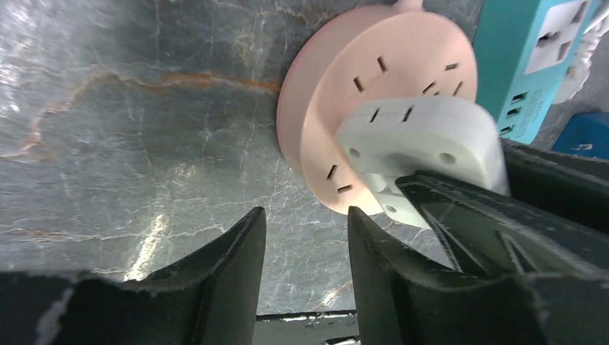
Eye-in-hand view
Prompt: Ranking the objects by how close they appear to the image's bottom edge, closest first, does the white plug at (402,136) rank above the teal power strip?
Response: Yes

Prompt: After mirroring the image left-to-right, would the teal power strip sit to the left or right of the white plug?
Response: Left

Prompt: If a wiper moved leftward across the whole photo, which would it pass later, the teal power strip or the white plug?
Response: The white plug

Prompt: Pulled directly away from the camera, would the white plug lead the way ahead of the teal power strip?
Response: No

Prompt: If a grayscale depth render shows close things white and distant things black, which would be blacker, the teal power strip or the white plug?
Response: The teal power strip

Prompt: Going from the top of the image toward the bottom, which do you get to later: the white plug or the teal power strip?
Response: The white plug

